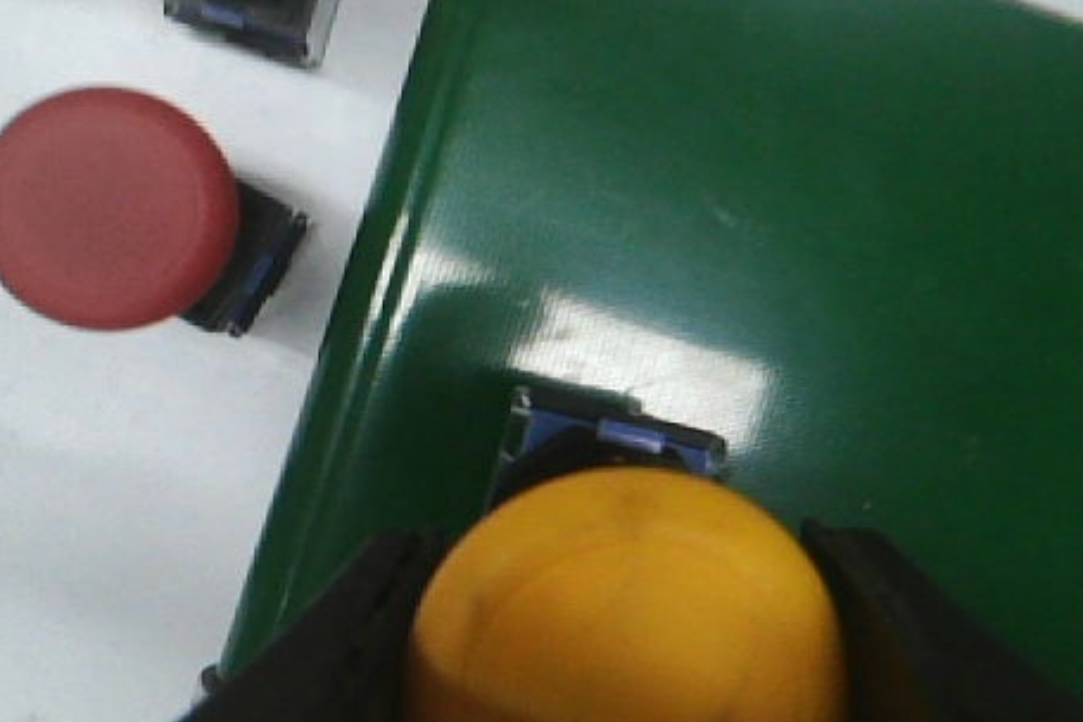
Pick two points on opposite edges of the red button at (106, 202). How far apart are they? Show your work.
Actual size ≈ 3.6 cm
Edges: (106, 89), (106, 328)
Apparent size = 328 − 89 = 239 px
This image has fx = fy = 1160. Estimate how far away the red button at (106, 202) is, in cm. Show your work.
Depth = focal length × actual size / apparent size = 1160 × 3.6 / 239 = 17.5 cm
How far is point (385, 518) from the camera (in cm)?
18.7
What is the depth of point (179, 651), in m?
0.25
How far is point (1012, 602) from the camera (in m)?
0.20
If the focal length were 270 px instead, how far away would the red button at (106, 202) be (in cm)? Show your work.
Depth = focal length × actual size / apparent size = 270 × 3.6 / 239 = 4.1 cm
